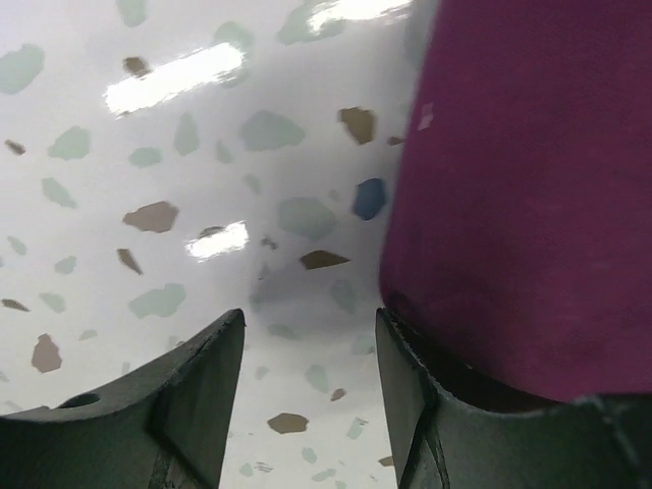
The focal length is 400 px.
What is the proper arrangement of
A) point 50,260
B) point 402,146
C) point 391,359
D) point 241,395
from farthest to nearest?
point 241,395 → point 50,260 → point 402,146 → point 391,359

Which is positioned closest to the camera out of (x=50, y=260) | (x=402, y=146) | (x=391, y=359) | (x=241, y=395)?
(x=391, y=359)

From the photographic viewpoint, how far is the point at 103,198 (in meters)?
0.144

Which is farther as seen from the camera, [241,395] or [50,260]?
[241,395]

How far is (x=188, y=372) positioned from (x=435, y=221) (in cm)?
9.6

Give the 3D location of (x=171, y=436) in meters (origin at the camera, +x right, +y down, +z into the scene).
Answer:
(-0.031, 0.036, 0.076)

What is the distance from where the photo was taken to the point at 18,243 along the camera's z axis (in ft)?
0.499

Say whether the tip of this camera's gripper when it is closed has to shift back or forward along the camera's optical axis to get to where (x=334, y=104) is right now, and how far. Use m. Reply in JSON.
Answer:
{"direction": "back", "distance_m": 0.019}

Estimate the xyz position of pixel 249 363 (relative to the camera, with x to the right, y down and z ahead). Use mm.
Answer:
(-37, 51, 175)

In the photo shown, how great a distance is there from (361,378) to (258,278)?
0.066 m

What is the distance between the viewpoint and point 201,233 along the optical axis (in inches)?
5.88

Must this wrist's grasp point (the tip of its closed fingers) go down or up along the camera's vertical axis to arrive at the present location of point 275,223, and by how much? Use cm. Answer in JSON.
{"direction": "up", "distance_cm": 3.3}

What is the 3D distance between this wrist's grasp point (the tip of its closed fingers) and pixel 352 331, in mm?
27

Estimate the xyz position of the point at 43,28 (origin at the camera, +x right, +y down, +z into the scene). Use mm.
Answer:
(-89, -68, 121)

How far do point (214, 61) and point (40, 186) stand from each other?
0.080 m

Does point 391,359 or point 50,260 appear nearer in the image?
point 391,359

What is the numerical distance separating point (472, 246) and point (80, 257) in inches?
5.90

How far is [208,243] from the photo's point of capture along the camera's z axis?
0.495ft

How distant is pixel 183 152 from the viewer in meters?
0.137

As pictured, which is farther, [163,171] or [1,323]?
[1,323]

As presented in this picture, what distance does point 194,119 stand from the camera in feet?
0.432

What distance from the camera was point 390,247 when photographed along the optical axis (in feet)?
0.490

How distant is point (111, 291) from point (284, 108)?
10.3 cm

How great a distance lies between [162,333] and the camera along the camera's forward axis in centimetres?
16.9

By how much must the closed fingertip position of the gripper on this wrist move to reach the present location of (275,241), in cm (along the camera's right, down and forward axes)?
(-1.3, -2.7, 0.2)

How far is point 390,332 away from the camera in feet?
0.382
